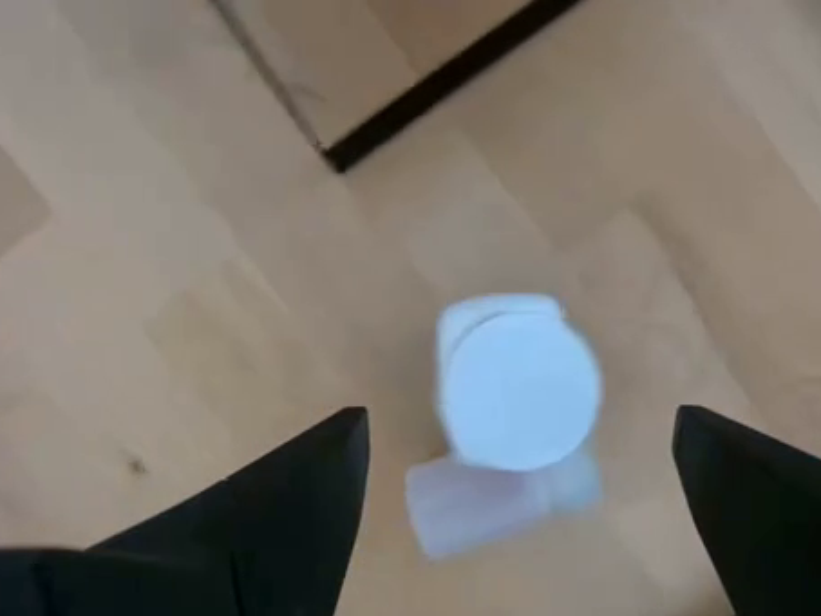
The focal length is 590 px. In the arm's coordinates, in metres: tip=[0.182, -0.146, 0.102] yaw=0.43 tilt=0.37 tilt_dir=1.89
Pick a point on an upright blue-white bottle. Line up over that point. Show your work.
Upright blue-white bottle: at (514, 391)
Going straight down, the gripper lands at: (500, 406)
Error right in the picture ≈ 0.003 m
Error up in the picture ≈ 0.003 m
Picture right, in the arm's axes = (cos(yaw), sin(yaw)) = (cos(0.43), sin(0.43)) = (0.909, 0.417)
Picture up, in the arm's axes = (-sin(yaw), cos(yaw)) = (-0.417, 0.909)
Move = error right · picture right + error up · picture up = 0.003 · (0.909, 0.417) + 0.003 · (-0.417, 0.909) = (0.001, 0.004) m
New position = tip + move = (0.182, -0.146) + (0.001, 0.004) = (0.183, -0.142) m
Distance to move = √(0.001² + 0.004²) = 0.004 m
Lined up before the move (within 0.02 m)? 0.004 < 0.02, so yes
